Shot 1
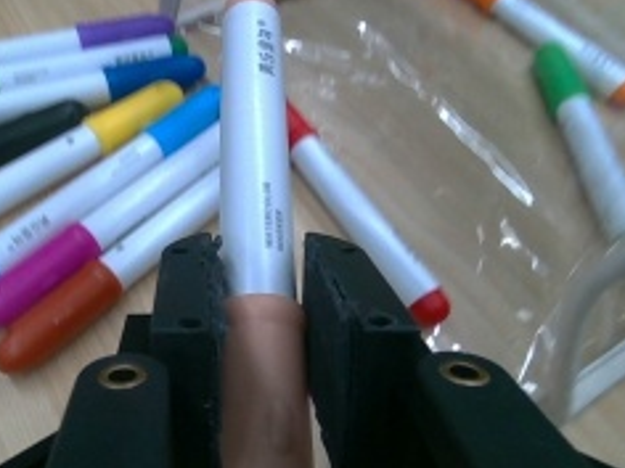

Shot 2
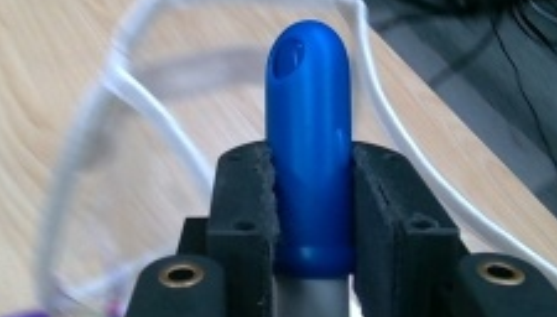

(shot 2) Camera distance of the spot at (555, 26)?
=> Depth: 181.9 centimeters.
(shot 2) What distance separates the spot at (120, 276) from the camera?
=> Estimated at 35.6 centimeters.
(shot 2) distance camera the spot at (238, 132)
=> The depth is 45.5 centimeters.
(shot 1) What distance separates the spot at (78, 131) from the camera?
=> It's roughly 22.0 centimeters from the lens.
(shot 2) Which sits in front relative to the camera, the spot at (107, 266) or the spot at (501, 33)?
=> That's the spot at (107, 266).
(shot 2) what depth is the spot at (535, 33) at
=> Roughly 178.1 centimeters from the viewpoint.
